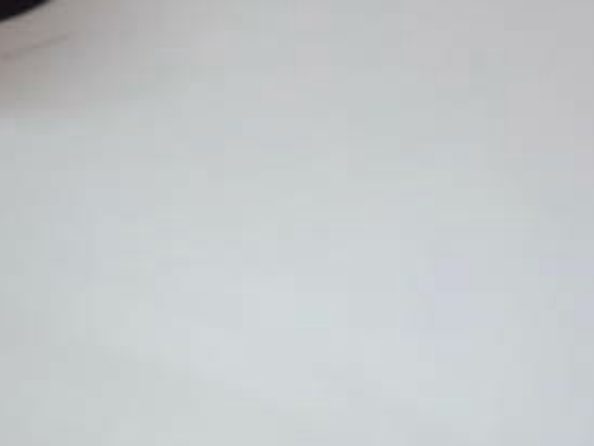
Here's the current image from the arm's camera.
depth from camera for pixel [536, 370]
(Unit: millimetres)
242
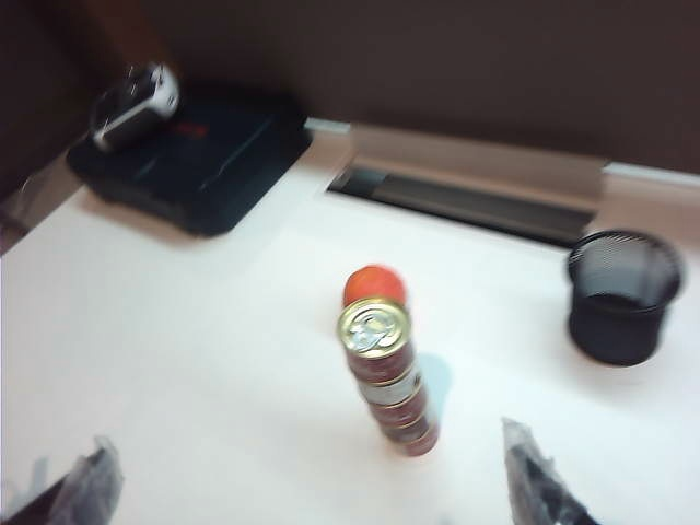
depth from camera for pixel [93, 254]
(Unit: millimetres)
822
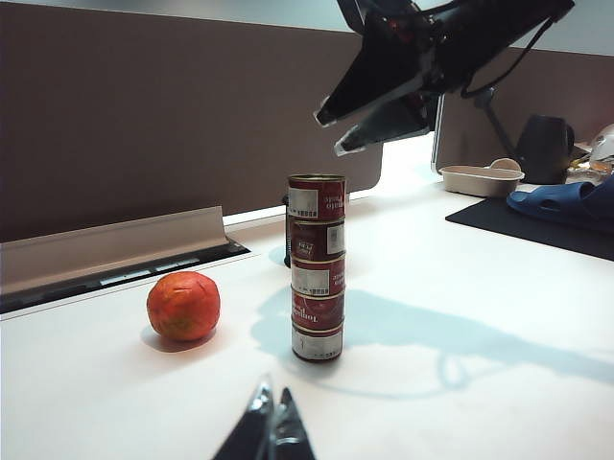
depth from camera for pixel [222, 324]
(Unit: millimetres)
489
